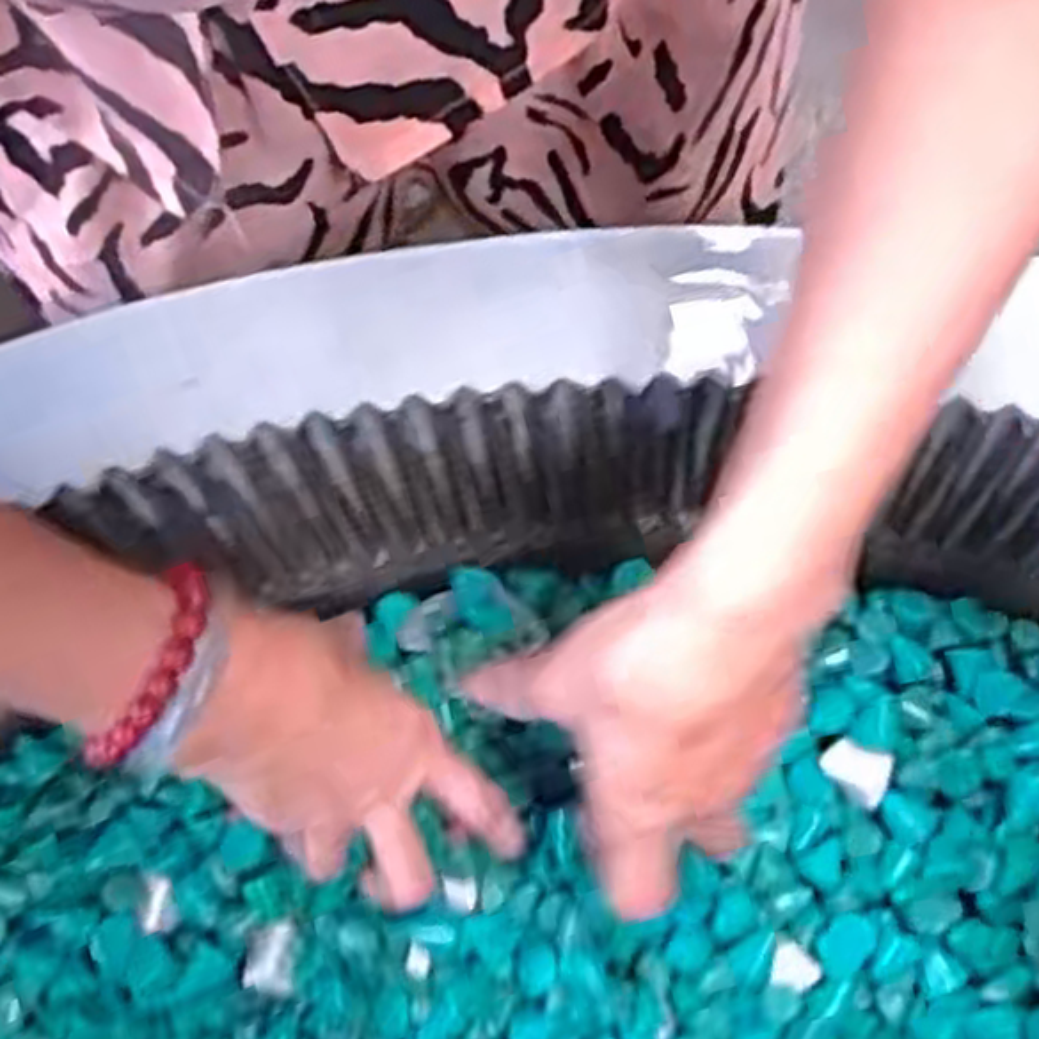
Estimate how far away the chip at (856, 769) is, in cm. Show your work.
Edge pixels: (828, 745), (887, 791)
True span: about 3.0 cm
Span in pixels = sqrt((887 - 828)^2 + (791 - 745)^2) = 75 px
Focal length: about 1290 px
Distance = focal length * true span / span in pixels = 1290 * 3.0 / 75 = 51.6 cm
